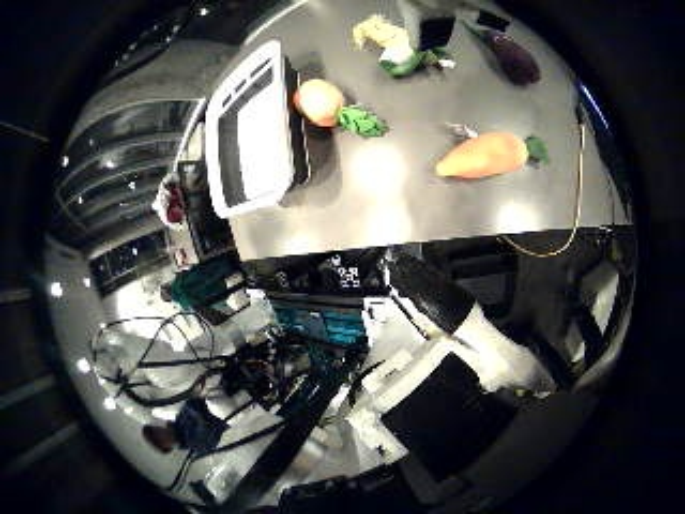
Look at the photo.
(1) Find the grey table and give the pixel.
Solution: (418,193)
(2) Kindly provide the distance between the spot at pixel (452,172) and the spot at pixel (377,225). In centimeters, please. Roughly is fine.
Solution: Approximately 16 cm.
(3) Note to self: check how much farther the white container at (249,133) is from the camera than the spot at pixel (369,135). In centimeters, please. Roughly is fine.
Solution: Approximately 10 cm.
